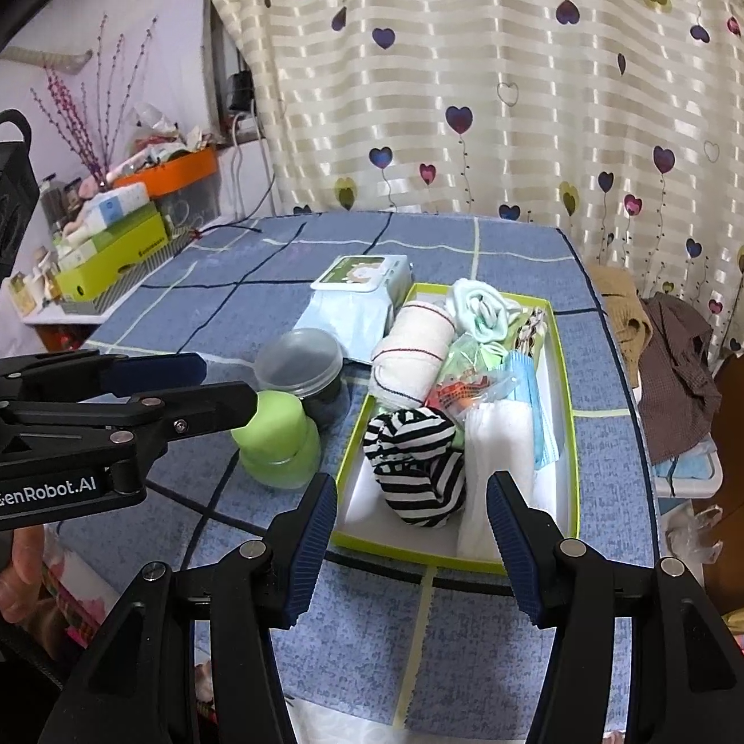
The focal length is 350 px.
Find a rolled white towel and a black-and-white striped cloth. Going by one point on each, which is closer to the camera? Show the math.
Rolled white towel: at (411, 349), depth ≈ 24.5 cm
Black-and-white striped cloth: at (416, 458), depth ≈ 22.1 cm
Compare the depths: 22.1 < 24.5
Closer: black-and-white striped cloth
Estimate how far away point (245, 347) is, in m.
0.36
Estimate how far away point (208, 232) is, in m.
0.68
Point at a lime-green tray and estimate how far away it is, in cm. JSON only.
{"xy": [569, 459], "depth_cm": 22.7}
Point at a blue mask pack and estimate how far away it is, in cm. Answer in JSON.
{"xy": [525, 378], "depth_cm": 24.4}
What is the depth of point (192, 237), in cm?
67.2
